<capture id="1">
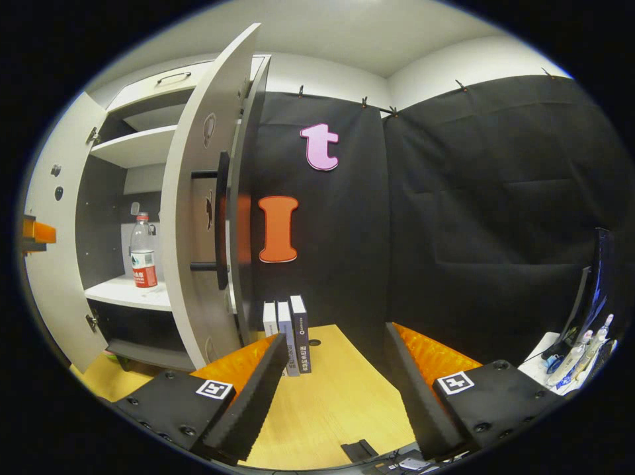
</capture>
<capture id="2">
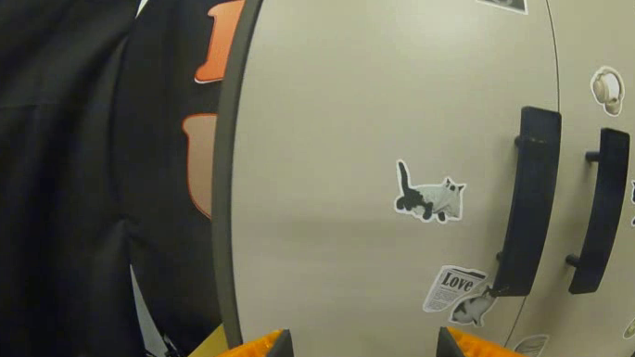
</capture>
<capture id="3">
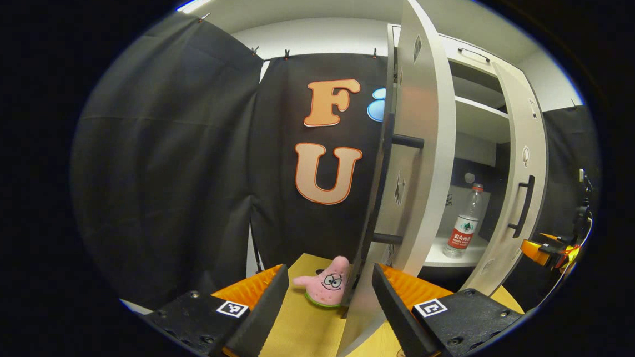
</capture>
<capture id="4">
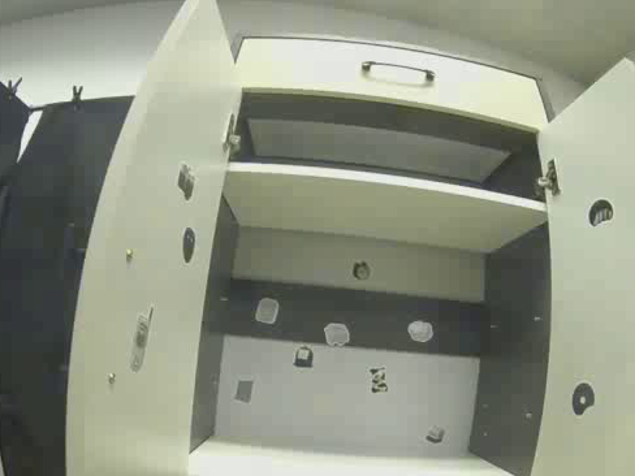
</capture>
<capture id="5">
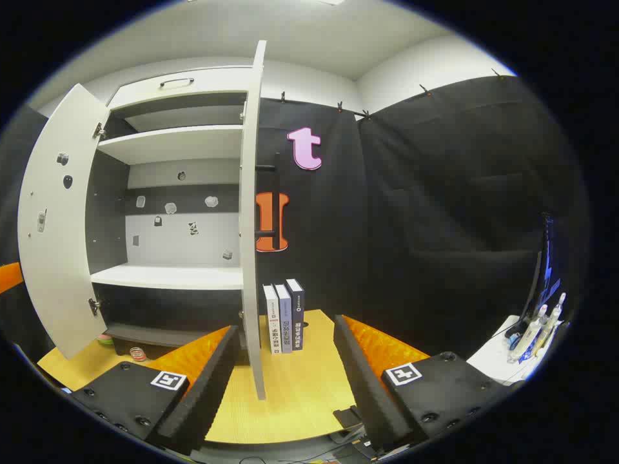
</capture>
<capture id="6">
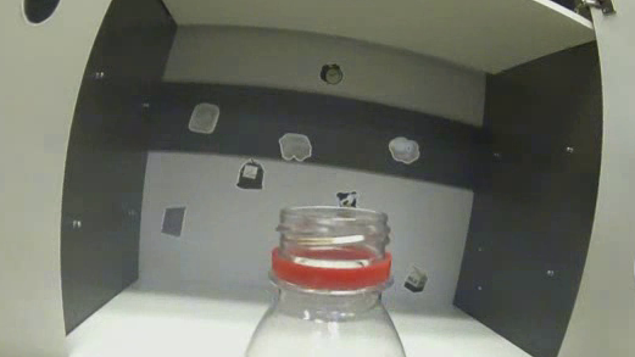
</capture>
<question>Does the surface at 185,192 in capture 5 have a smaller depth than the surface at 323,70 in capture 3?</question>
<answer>Yes.</answer>
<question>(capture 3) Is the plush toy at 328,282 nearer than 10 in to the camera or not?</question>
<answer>No.</answer>
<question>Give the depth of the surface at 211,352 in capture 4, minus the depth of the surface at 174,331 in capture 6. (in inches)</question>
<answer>11.8 in.</answer>
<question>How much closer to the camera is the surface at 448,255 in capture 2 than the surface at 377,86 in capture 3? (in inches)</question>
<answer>22.3 in.</answer>
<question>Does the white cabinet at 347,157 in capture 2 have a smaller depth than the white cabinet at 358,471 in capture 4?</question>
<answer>Yes.</answer>
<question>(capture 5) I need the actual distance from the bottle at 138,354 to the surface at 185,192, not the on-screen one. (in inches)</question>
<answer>Around 27.0 in.</answer>
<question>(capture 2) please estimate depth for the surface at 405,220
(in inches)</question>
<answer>Around 7.5 in.</answer>
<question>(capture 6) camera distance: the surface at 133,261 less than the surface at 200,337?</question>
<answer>No.</answer>
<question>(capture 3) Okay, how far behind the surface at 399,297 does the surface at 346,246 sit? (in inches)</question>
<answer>Around 28.7 in.</answer>
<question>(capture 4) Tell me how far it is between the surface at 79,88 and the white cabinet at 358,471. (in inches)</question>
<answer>Around 58.6 in.</answer>
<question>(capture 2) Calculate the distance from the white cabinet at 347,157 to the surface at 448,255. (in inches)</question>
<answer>Around 4.1 in.</answer>
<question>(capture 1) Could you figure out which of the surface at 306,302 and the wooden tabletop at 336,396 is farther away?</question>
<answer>The surface at 306,302.</answer>
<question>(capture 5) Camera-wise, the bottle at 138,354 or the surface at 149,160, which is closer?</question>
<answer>The bottle at 138,354.</answer>
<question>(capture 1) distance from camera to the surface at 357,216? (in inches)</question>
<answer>Around 40.7 in.</answer>
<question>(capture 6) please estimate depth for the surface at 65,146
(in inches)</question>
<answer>Around 9.7 in.</answer>
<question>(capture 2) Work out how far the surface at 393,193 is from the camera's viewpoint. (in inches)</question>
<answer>Around 7.5 in.</answer>
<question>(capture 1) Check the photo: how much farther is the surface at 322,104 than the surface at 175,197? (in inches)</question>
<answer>Around 33.3 in.</answer>
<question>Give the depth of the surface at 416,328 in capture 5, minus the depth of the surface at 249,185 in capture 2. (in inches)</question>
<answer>27.0 in.</answer>
